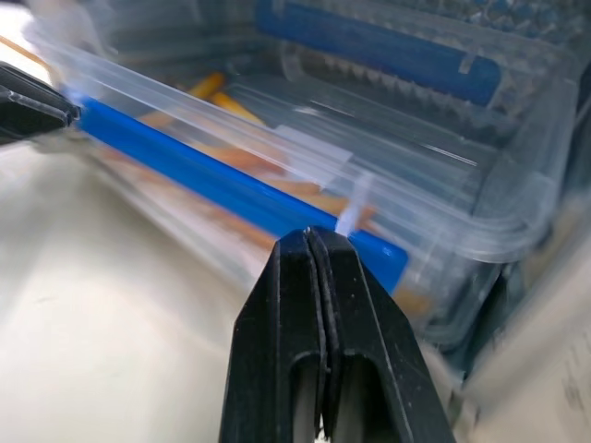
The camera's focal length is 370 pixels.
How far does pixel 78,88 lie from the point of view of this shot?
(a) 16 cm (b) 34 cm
(a)
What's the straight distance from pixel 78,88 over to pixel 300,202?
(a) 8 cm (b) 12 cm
(b)
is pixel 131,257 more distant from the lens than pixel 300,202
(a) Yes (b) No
(a)
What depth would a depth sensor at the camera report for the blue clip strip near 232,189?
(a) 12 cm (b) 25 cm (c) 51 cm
(a)
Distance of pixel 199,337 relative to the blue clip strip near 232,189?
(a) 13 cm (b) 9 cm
(b)
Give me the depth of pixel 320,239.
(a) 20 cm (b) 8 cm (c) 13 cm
(b)
